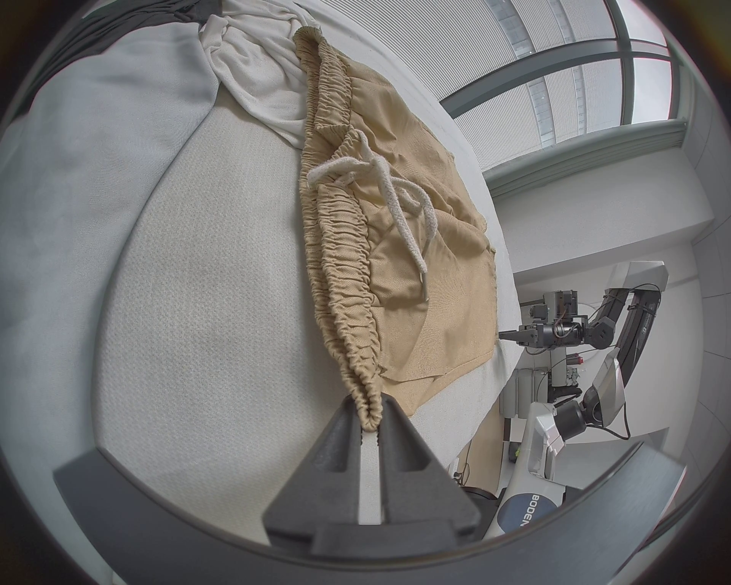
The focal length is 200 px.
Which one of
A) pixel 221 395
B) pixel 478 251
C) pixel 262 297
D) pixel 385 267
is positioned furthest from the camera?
pixel 478 251

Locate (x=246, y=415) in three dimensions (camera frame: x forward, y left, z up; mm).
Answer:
(73, 55, -57)

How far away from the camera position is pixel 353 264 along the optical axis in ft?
0.342

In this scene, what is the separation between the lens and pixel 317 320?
0.315ft

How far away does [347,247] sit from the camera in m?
0.105

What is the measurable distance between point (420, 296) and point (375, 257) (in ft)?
0.140

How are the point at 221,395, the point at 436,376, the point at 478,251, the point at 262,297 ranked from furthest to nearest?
1. the point at 478,251
2. the point at 436,376
3. the point at 262,297
4. the point at 221,395

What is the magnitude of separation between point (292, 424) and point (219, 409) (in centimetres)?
3.8

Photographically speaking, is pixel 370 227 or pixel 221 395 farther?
pixel 370 227

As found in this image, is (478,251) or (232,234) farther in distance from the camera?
(478,251)

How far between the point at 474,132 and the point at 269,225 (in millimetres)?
1715

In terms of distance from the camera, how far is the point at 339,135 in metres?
0.115

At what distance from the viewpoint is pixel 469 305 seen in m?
0.250

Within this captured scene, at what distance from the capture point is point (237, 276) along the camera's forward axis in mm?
84

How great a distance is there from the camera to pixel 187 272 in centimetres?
6.8

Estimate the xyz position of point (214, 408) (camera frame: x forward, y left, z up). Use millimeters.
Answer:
(64, 66, -51)

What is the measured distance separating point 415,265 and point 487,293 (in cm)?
29.6

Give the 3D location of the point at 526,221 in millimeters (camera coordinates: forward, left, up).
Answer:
(1498, -1547, 680)

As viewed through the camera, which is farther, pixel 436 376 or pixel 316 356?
pixel 436 376

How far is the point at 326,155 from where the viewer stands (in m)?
0.121

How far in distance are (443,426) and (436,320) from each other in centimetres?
12.3

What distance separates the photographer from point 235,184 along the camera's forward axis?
89 millimetres

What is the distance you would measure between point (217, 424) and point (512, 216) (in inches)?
90.11
